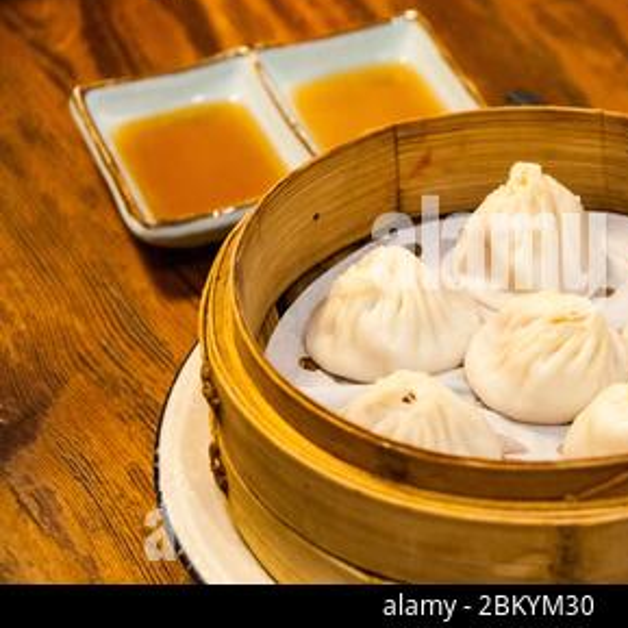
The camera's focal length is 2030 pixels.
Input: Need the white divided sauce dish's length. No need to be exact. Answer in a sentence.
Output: Based on the photo, the length of the white divided sauce dish is estimated at 6 in.
